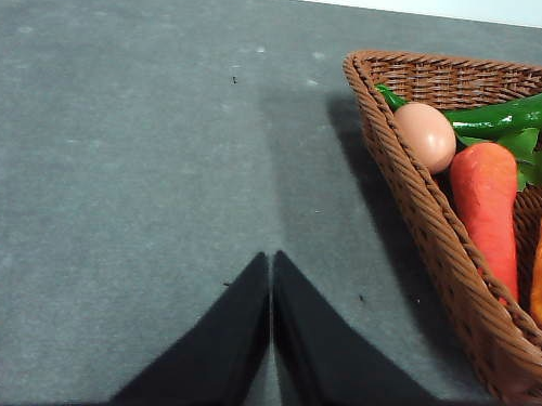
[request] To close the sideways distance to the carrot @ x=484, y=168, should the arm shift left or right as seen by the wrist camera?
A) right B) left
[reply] A)
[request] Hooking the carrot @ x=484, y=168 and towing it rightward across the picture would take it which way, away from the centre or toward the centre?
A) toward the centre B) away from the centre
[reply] B)
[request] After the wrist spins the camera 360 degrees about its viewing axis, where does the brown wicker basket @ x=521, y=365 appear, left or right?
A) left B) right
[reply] B)
